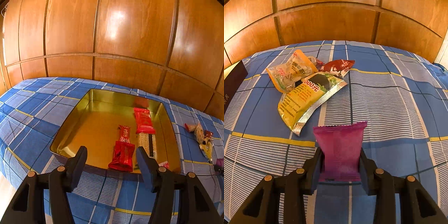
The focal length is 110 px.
Estimate the distance from the camera to the bed at (394, 107). Answer in cm. Return JSON.
Answer:
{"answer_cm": 16.0}
Depth estimate for pixel (314, 208), please. Answer in cm. Return JSON.
Answer:
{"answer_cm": 7.7}
If I'm looking through this camera, how far away is pixel (336, 163)? Answer in cm. Return JSON.
Answer:
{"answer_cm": 9.6}
Distance from camera to pixel (356, 78): does it exceed 50 centimeters? Return JSON.
Answer:
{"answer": false}
